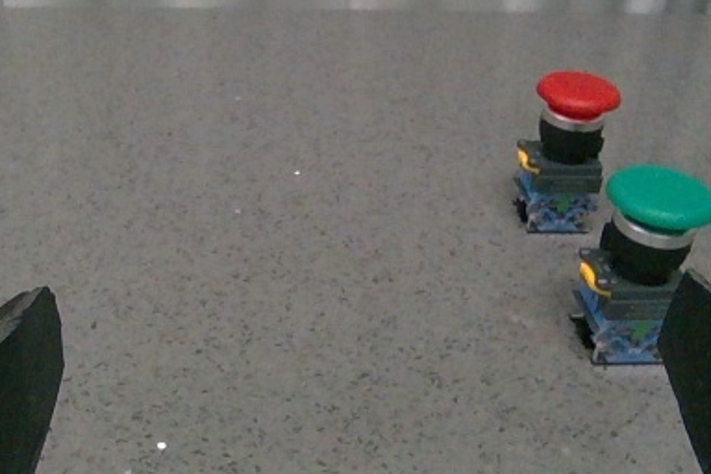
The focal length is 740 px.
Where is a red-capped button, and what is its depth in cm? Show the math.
Position in the image: (573, 93)
Opposite edges: (539, 95), (619, 95)
Apparent size = 619 − 539 = 80 px
Actual size ≈ 3.6 cm
Depth = focal length × actual size ÷ apparent size = 740 × 3.6 ÷ 80 = 33.3 cm
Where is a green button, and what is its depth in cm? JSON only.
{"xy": [663, 199], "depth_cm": 26.9}
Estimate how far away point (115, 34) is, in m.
0.628
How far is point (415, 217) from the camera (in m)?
0.388
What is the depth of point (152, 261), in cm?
35.4
